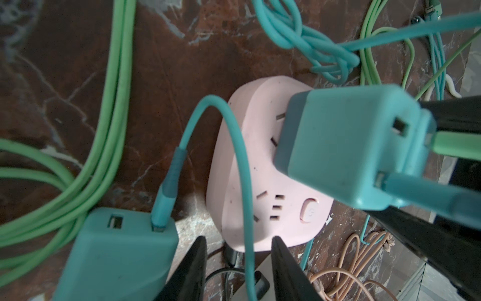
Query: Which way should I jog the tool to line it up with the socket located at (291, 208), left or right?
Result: Right.
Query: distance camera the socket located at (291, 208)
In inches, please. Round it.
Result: Around 4 inches.
